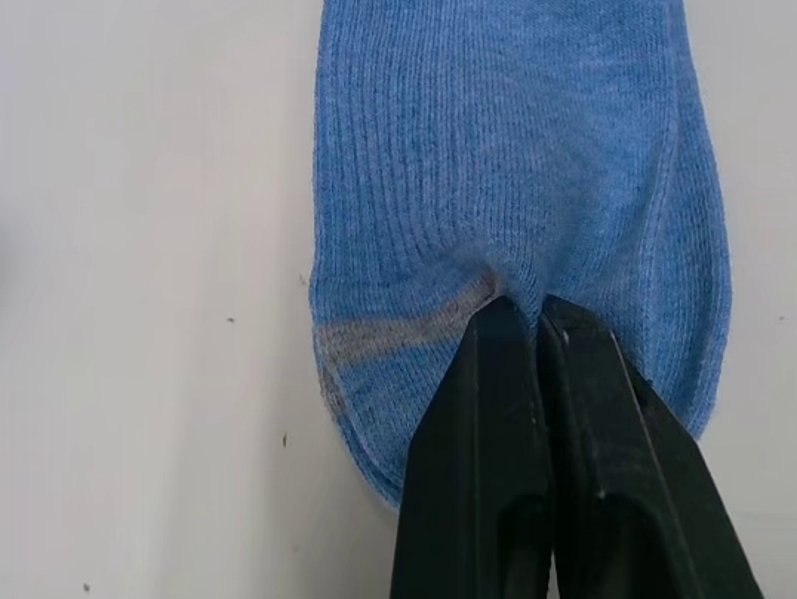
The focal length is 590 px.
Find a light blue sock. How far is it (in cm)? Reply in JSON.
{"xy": [511, 138], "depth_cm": 11.2}
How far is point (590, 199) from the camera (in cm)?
10.9
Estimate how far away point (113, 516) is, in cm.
11.2
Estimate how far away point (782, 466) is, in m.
0.100
